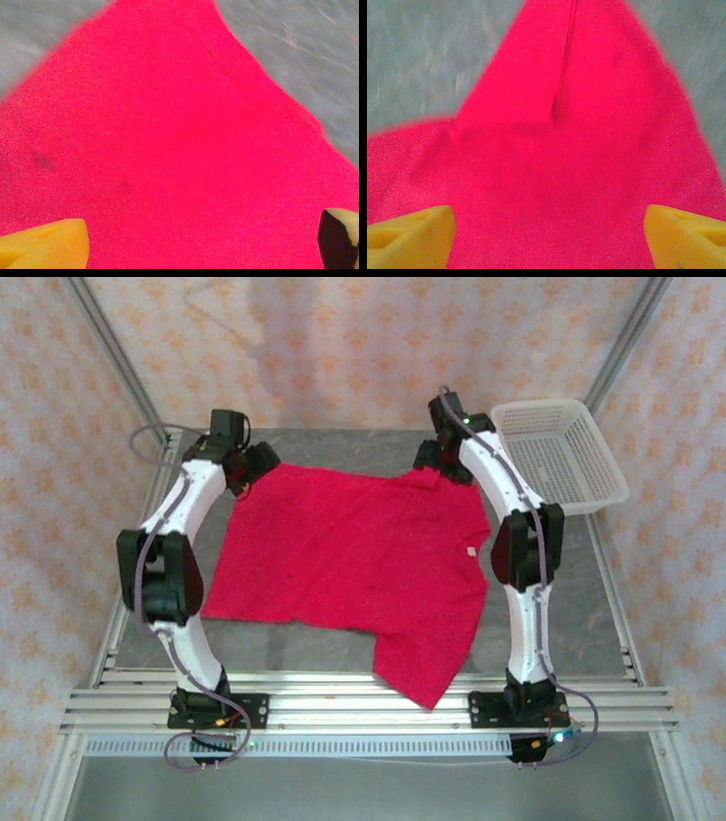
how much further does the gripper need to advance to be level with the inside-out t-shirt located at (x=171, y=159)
approx. 131 millimetres
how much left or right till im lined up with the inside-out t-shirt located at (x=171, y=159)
left by 24 millimetres
